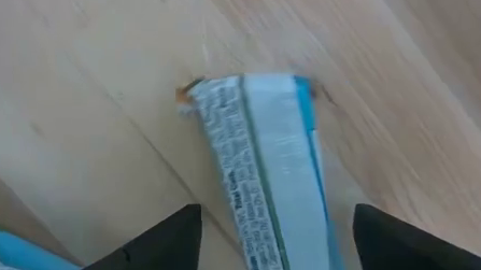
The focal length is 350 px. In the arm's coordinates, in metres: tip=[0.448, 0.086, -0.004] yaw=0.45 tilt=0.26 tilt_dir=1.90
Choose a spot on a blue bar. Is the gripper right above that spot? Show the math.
Blue bar: at (272, 210)
Spot straight below the gripper: (279, 217)
Offset right in the image ~ -0.003 m
Offset up in the image ~ 0.005 m
Image right, in the arm's axes = (cos(yaw), sin(yaw)) = (cos(0.45), sin(0.45)) = (0.900, 0.435)
Image up, in the arm's axes = (-sin(yaw), cos(yaw)) = (-0.435, 0.900)
Move = offset right * image right + offset up * image up = -0.003 * (0.900, 0.435) + 0.005 * (-0.435, 0.900) = (-0.005, 0.003) m
Goal = tip + move = (0.448, 0.086) + (-0.005, 0.003) = (0.443, 0.089) m
Distance to move = sqrt((-0.005)**2 + 0.003**2) = 0.006 m
Lined up (within 0.02 m)? 0.006 < 0.02, so yes
